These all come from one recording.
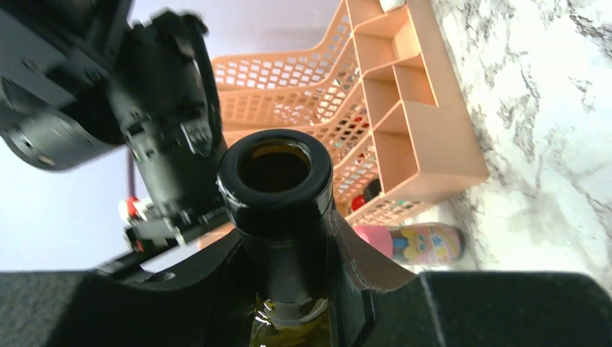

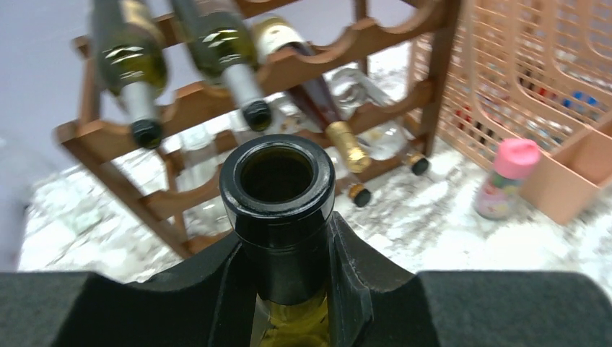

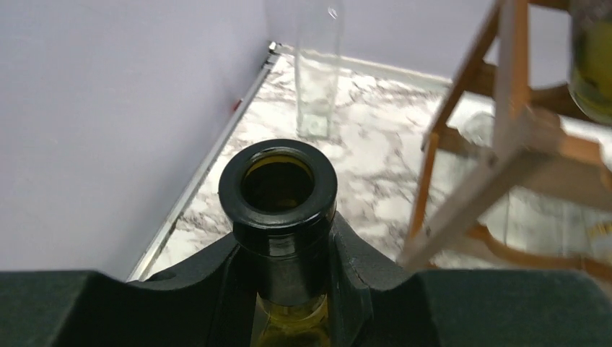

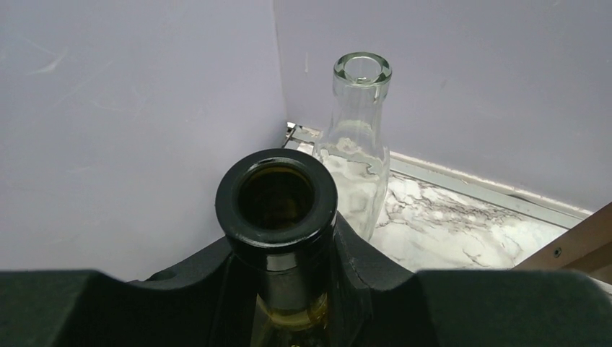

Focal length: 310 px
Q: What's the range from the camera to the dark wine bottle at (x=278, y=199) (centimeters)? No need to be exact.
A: 10
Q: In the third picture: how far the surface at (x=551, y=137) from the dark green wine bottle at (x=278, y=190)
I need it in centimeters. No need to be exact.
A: 14
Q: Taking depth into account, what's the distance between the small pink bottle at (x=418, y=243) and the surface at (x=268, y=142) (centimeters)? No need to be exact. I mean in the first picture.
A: 28
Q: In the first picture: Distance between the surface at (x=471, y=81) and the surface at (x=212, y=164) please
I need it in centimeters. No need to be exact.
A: 30
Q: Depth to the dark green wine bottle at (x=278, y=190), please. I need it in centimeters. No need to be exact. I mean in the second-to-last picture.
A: 10
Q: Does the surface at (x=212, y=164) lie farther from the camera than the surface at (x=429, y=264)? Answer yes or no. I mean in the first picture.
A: no
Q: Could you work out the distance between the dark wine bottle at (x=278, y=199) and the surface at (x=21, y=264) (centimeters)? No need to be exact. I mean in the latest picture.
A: 20
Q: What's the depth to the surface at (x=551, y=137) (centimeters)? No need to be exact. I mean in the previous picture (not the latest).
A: 15
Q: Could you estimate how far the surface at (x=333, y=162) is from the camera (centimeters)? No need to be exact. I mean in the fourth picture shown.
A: 21
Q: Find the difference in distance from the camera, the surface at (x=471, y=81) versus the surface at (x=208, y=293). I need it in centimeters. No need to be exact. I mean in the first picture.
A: 28
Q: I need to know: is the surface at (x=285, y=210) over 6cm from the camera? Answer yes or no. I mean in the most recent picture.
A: yes
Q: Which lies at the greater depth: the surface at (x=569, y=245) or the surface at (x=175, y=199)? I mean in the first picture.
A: surface at (x=569, y=245)
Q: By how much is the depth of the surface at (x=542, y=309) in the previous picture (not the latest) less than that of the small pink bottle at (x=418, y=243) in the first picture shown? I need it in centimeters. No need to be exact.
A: 29
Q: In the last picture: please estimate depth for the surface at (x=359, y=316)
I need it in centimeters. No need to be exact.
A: 6
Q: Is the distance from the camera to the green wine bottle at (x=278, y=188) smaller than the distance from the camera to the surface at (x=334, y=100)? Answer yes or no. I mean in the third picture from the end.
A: yes
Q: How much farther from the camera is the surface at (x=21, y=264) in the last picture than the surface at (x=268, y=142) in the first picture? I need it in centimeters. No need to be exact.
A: 11
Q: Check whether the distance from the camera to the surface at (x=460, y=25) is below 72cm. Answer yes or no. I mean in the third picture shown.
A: yes
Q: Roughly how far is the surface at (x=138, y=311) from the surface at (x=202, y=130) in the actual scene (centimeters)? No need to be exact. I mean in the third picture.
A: 47
